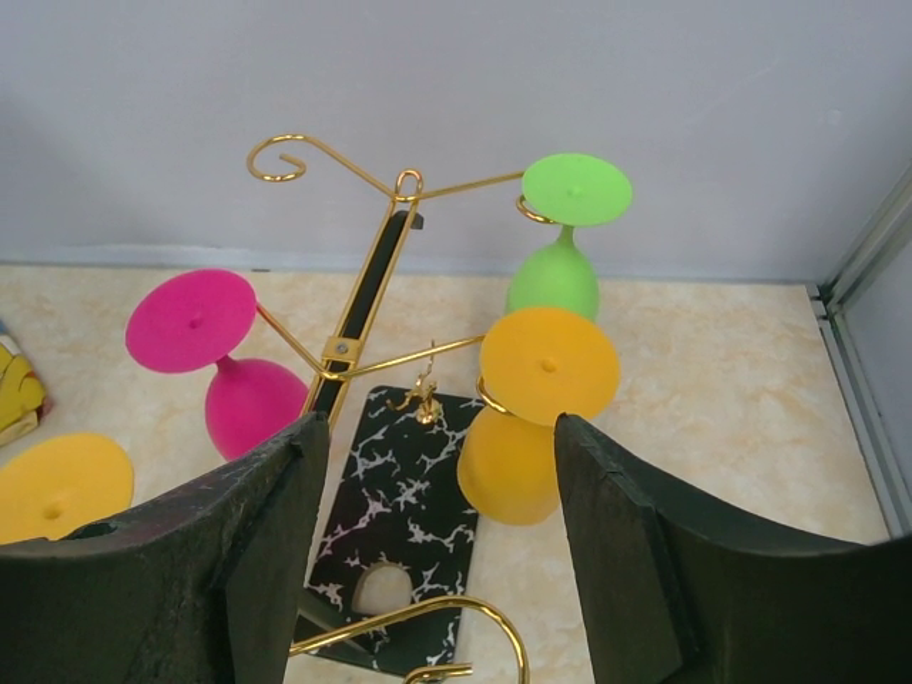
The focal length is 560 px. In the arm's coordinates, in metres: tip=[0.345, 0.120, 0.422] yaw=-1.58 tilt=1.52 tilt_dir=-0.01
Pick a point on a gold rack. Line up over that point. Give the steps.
Gold rack: pixel (339, 348)
Going straight down, the gripper lands at: (479, 658)
Error right in the image ~ -0.068 m
Error up in the image ~ 0.117 m
Image right, in the arm's axes = (cos(yaw), sin(yaw)) = (cos(-1.58), sin(-1.58)) = (-0.009, -1.000)
Image up, in the arm's axes = (-sin(yaw), cos(yaw)) = (1.000, -0.009)
Move = error right * image right + error up * image up = -0.068 * (-0.009, -1.000) + 0.117 * (1.000, -0.009) = (0.118, 0.067) m
Goal = tip + move = (0.345, 0.120) + (0.118, 0.067) = (0.463, 0.187) m
Distance to move = sqrt(0.118**2 + 0.067**2) = 0.136 m
Lined up already (within 0.02 m)? 0.136 >= 0.02, so no
